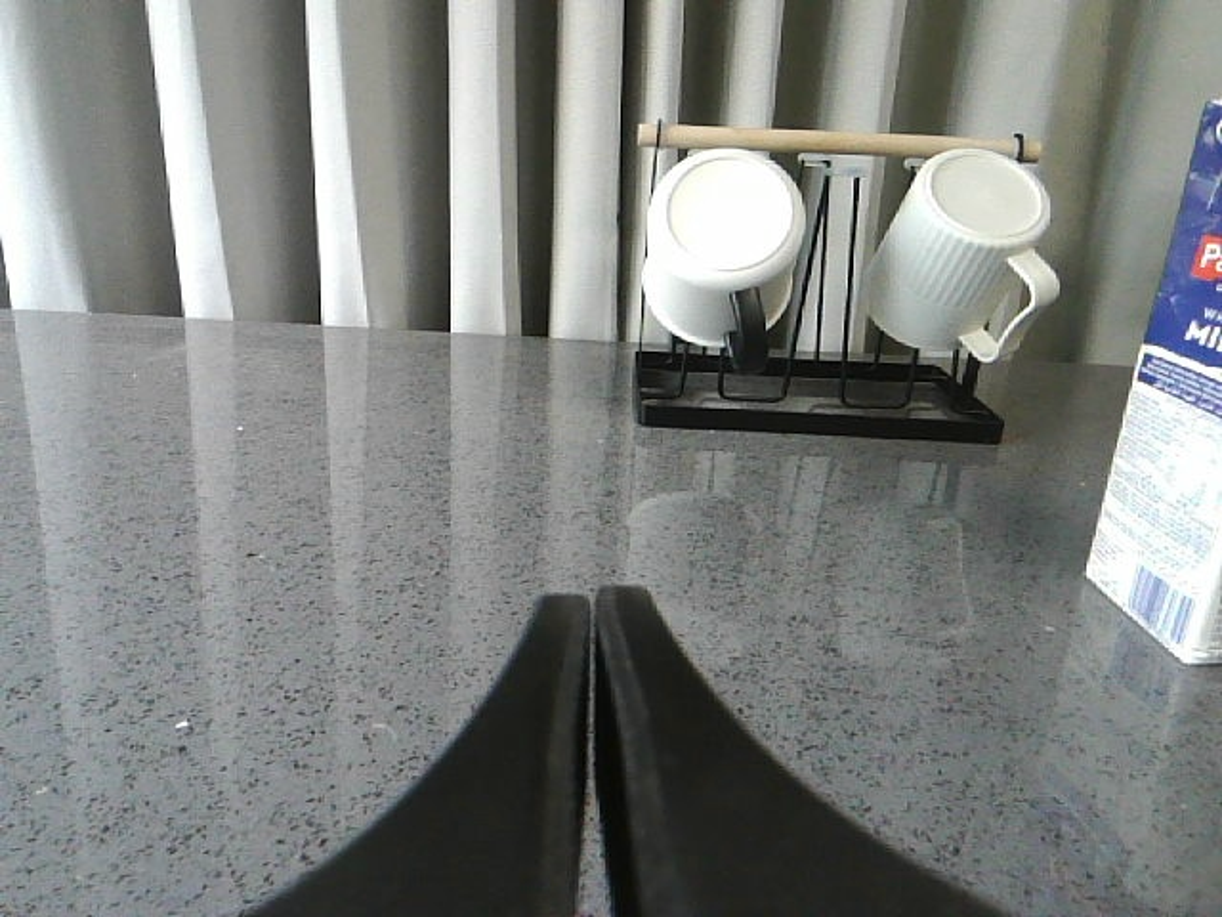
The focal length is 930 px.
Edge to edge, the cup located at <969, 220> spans 9.8 centimeters.
